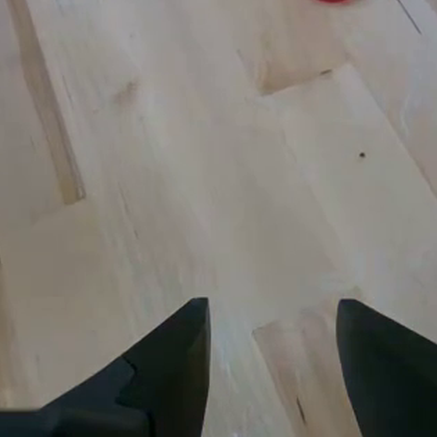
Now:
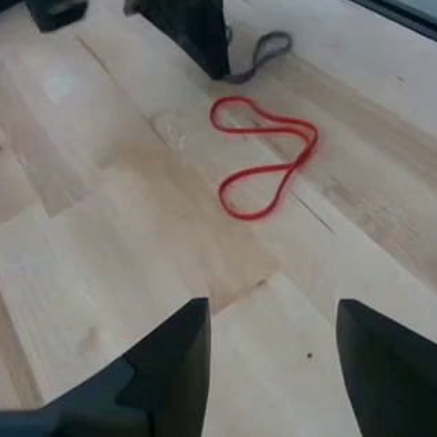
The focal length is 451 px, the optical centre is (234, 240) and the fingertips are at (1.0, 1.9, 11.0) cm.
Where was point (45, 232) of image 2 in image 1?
out of view
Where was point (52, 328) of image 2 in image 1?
[86, 73]
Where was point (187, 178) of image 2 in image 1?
out of view
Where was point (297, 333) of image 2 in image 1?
[355, 131]
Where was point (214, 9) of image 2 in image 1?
out of view
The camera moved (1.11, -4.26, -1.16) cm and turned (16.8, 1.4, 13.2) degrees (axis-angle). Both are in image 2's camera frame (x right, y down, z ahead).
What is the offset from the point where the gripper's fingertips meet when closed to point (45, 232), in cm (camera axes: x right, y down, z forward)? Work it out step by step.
Same point in image 1: out of view, so can't triangulate
Estimated depth ≈ 27.4 cm
Right of the camera = (x - centre x) × depth / focal length = (45 - 234) × 27.4 / 451 = -11.5 cm
Down from the camera = (y - centre y) × depth / focal length = (232 - 240) × 27.4 / 451 = -0.5 cm
From the fingertips = (right, down, depth) - fingertips = (-11.5, -0.5, 27.4) - (1.0, 1.9, 11.0) = (-12.5, -2.4, 16.4) cm
Would closing now pinch that exact spot? no
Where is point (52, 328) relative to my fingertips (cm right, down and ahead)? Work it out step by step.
Same point in image 1: (86, 73)
Lens distortion: small
Corrected for the turn = (86, 73) rotated by (-16.8, -1.4, -13.2) degrees = (63, 247)
Disparity in y = 247 - 328 = -81 px
Pixels from centre = 247 - 240 = 7 px
Depth = (focal length × move down - pixels from centre × move ahead) / disparity = (451 × (-4.26) - 7 × (-1.16)) / (-81) = (-1921.26 - (-8.12)) / (-81) = -1913.14 / (-81) = 23.6 cm
Right of the camera = (x - centre x) × depth / focal length = (52 - 234) × 23.6 / 451 = -9.5 cm
Down from the camera = (y - centre y) × depth / focal length = (328 - 240) × 23.6 / 451 = 4.6 cm
From the fingertips = (right, down, depth) - fingertips = (-9.5, 4.6, 23.6) - (1.0, 1.9, 11.0) = (-10.5, 2.7, 12.6) cm
Would closing now pinch that exact spot? no
